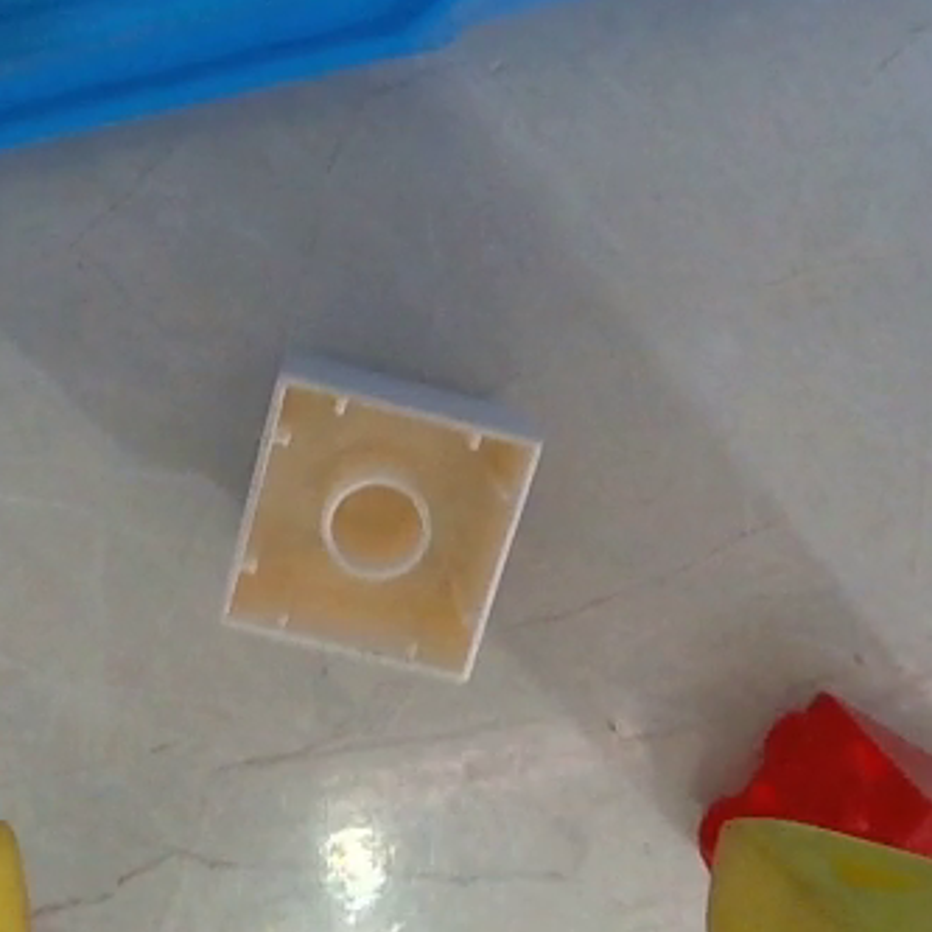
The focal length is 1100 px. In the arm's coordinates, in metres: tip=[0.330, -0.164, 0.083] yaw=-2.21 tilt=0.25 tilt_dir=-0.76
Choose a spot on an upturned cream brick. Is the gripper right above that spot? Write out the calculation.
Upturned cream brick: at (382, 521)
Where the gripper would land: (350, 683)
Error right in the image ≈ 0.004 m
Error up in the image ≈ 0.020 m
Image right, in the arm's axes = (cos(yaw), sin(yaw)) = (cos(-2.21), sin(-2.21)) = (-0.597, -0.803)
Image up, in the arm's axes = (-sin(yaw), cos(yaw)) = (0.803, -0.597)
Move = error right × image right + error up × image up = 0.004 × (-0.597, -0.803) + 0.020 × (0.803, -0.597) = (0.014, -0.015) m
Goal = tip + move = (0.330, -0.164) + (0.014, -0.015) = (0.344, -0.179) m
Length of the move = √(0.014² + (-0.015)²) = 0.021 m
Lined up (within 0.02 m)? 0.021 ≥ 0.02, so no
